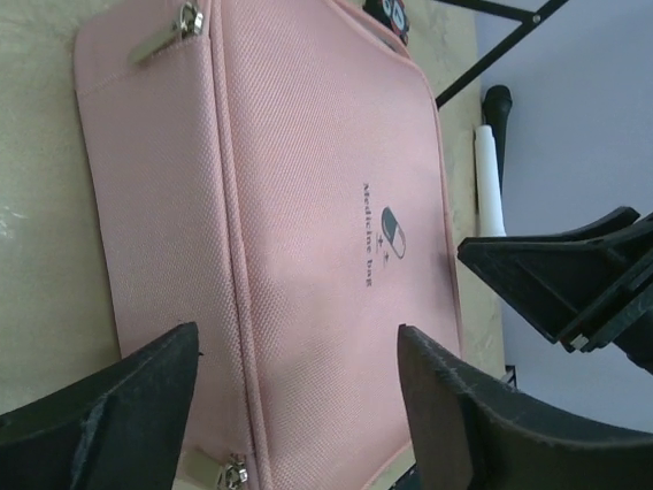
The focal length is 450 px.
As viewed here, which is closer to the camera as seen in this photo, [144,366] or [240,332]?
[144,366]

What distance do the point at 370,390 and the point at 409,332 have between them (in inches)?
3.80

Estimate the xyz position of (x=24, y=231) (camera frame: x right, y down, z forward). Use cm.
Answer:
(-12.9, -0.6, 18.8)

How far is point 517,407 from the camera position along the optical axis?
79 millimetres

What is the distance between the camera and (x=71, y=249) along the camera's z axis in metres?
0.204

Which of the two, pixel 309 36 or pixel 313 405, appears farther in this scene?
pixel 309 36

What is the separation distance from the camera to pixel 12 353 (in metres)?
0.179

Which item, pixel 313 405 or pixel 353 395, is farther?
pixel 353 395

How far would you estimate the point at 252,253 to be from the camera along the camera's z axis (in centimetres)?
16.7

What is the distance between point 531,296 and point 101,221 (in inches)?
9.92

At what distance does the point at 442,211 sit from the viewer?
32.1 centimetres

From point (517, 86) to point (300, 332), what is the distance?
0.776 meters

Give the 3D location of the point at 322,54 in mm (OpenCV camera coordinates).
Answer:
(-2, -89, 213)

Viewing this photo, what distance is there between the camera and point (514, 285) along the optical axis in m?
0.290

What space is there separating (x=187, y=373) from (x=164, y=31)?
0.120 meters

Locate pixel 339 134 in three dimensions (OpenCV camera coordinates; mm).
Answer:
(6, -53, 217)

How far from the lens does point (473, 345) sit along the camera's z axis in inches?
25.92

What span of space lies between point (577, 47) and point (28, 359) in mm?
864

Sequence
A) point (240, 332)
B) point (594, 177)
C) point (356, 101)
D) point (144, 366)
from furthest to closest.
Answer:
point (594, 177), point (356, 101), point (240, 332), point (144, 366)

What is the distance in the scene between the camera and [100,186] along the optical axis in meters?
0.199

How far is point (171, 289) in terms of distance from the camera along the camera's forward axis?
0.576ft

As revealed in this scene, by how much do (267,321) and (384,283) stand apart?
0.090 meters

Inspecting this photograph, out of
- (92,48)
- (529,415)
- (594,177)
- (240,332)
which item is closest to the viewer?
(529,415)
